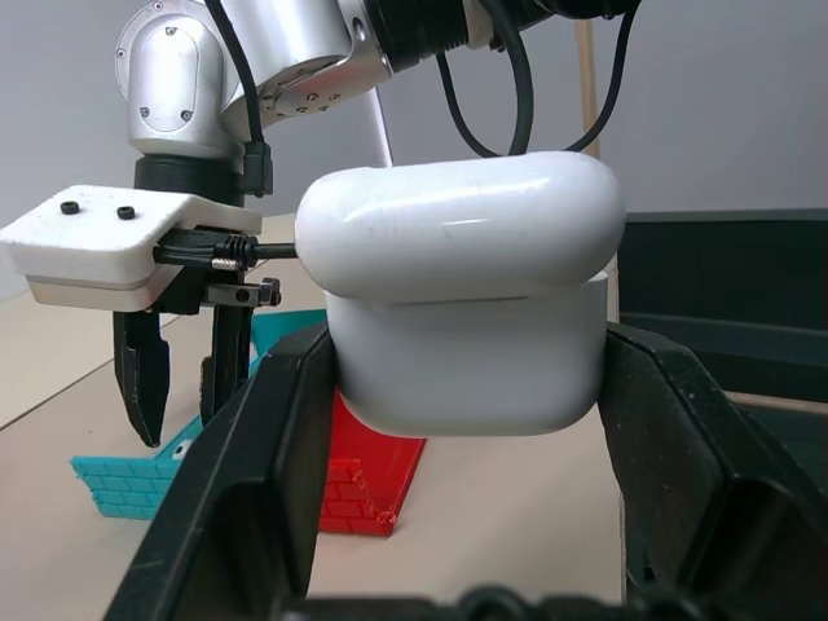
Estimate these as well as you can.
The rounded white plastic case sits 8 centimetres from the camera.
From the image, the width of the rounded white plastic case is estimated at 5 centimetres.
